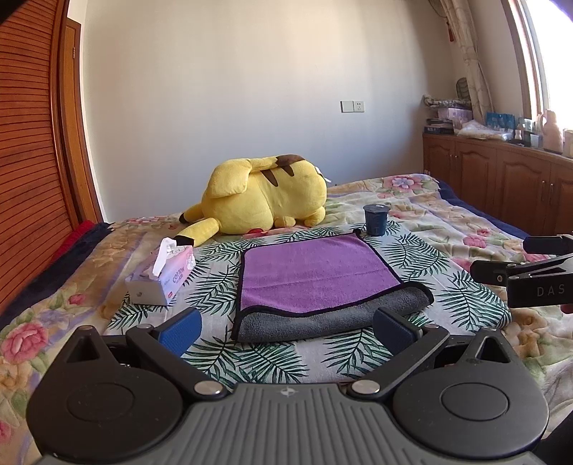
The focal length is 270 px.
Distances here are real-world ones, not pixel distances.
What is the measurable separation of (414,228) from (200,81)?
151.4 centimetres

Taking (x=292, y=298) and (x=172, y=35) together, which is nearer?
(x=292, y=298)

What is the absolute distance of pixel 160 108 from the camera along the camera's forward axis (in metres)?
1.393

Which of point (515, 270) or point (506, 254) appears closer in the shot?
point (515, 270)

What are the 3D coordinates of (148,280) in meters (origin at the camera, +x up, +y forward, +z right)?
(-0.056, 0.405, -0.239)

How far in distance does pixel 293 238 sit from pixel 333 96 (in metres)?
1.326

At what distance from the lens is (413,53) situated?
1399 mm

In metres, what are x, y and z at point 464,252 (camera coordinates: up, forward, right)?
(-0.010, 0.523, 0.407)

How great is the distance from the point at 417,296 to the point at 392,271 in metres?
0.116

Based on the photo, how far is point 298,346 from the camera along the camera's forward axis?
31.8 cm

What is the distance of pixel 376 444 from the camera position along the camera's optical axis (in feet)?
0.133

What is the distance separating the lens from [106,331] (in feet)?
1.173

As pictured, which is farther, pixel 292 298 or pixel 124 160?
pixel 124 160

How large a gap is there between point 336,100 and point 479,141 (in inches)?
36.82

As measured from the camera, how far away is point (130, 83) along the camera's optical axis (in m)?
1.275

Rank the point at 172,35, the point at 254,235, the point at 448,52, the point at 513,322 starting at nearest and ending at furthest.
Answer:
the point at 513,322
the point at 254,235
the point at 172,35
the point at 448,52

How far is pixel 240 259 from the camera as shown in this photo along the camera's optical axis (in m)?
0.565

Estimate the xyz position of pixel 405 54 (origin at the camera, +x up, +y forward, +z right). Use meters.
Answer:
(1.395, 1.404, 0.832)

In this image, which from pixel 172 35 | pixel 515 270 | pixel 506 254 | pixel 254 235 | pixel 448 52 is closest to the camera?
pixel 515 270

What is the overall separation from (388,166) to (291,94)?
0.837m

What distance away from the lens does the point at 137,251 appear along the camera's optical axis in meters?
0.663

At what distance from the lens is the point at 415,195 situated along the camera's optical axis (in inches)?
36.66

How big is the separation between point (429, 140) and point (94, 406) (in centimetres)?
204.6
